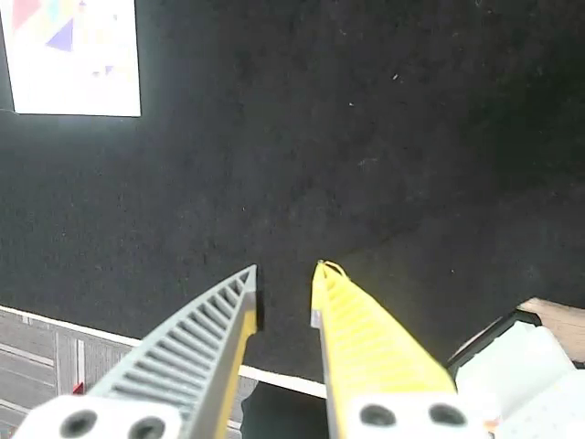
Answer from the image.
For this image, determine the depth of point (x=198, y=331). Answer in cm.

9.9

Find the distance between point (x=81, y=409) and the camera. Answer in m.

0.072

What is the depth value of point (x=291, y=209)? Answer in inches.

10.3

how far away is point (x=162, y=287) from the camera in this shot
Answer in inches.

11.9

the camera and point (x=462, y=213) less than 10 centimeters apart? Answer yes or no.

no

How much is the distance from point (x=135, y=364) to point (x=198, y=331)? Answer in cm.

1.6

